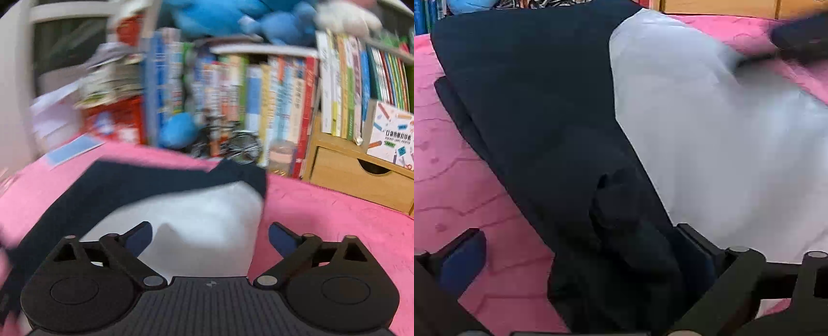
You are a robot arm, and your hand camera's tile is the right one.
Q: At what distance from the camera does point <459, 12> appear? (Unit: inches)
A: 13.8 in or so.
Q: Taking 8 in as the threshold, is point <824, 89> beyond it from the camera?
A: yes
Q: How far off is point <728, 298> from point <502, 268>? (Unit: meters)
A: My estimate is 0.101 m.
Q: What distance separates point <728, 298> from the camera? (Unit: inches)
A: 2.9 in from the camera.
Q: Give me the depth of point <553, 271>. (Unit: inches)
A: It's about 5.4 in away.
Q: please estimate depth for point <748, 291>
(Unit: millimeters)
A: About 76 mm from the camera.
